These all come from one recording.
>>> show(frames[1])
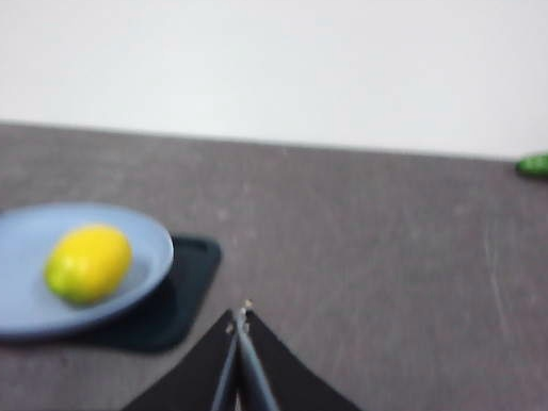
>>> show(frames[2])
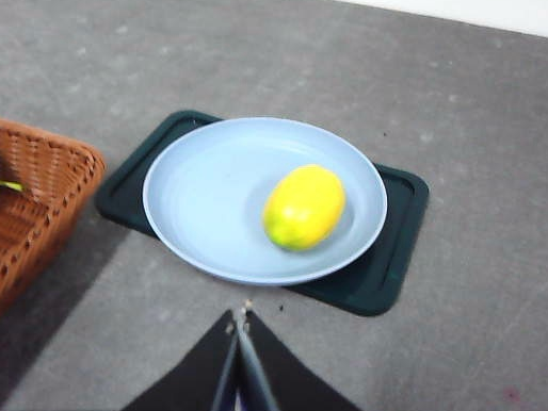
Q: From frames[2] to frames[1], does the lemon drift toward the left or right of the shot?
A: left
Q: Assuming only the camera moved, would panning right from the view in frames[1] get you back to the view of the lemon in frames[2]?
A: no
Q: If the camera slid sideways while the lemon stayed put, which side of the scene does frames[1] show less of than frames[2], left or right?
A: left
